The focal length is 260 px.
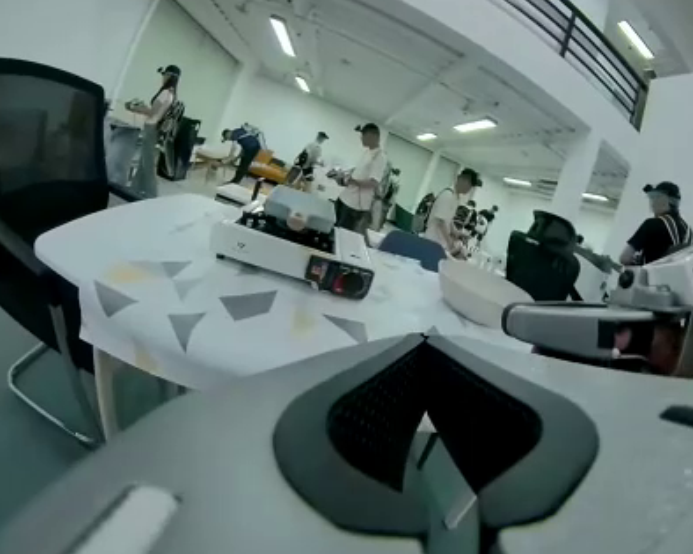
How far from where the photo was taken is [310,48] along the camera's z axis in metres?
3.399

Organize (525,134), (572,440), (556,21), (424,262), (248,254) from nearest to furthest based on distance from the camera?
(572,440), (248,254), (424,262), (556,21), (525,134)

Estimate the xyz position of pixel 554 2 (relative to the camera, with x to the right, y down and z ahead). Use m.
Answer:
(1.970, -2.776, 1.201)

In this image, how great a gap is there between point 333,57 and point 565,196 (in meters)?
4.050

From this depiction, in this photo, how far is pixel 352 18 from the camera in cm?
215.4

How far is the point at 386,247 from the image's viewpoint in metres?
1.077

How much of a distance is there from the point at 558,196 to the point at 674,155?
4.877ft

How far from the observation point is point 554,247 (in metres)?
0.973

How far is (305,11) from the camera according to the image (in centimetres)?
219.0

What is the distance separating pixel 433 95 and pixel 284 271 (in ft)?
13.485

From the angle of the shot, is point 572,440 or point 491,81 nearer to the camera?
point 572,440

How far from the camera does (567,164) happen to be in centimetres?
202.1

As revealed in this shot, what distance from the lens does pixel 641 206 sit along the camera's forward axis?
1.672 metres

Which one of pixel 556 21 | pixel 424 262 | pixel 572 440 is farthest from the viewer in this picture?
pixel 556 21

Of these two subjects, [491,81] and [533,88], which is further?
[491,81]

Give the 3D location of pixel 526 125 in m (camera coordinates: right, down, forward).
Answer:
(2.581, -2.172, 2.846)

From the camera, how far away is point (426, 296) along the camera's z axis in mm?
727

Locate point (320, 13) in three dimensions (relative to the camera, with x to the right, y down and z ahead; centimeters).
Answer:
(-54.5, -302.4, 227.0)

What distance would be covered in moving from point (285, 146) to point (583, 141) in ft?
17.126

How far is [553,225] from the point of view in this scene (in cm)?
98.0

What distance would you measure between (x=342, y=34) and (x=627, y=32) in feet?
14.070

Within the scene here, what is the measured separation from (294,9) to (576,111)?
11.171 ft

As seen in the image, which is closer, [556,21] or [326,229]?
[326,229]
